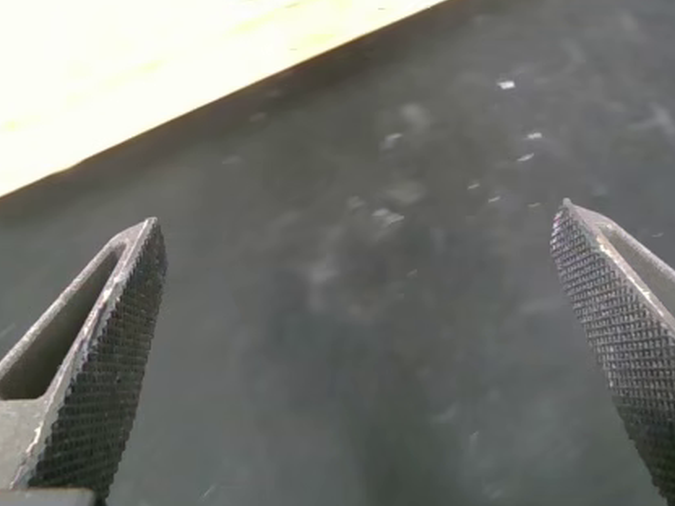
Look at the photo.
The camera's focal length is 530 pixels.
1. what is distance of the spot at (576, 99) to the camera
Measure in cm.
32.9
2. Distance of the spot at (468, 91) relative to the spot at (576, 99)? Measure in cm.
6.8
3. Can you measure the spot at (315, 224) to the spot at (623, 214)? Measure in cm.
18.2
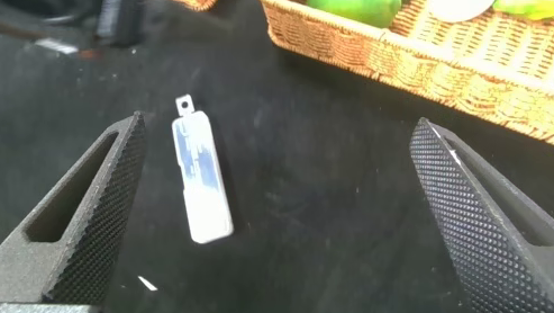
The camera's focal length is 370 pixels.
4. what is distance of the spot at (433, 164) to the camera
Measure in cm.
12.0
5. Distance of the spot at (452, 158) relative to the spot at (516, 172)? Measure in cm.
23.3
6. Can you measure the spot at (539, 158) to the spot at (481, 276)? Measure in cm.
25.8
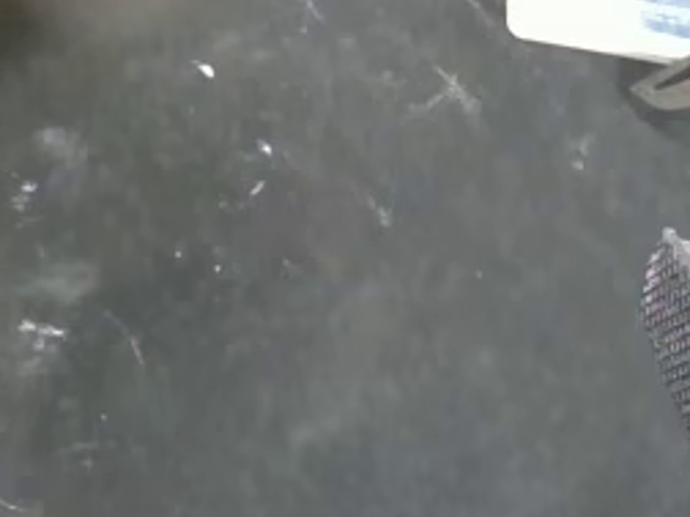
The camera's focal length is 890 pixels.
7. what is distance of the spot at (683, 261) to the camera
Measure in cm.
12.3
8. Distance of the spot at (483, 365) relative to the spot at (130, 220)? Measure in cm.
13.6
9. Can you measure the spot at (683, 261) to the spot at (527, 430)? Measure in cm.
21.0
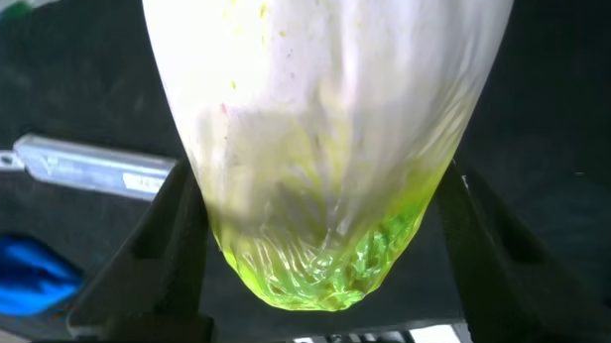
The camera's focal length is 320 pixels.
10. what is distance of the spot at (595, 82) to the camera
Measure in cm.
14.2
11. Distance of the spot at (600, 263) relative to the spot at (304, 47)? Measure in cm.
26.7
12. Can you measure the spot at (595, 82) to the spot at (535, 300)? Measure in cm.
12.6
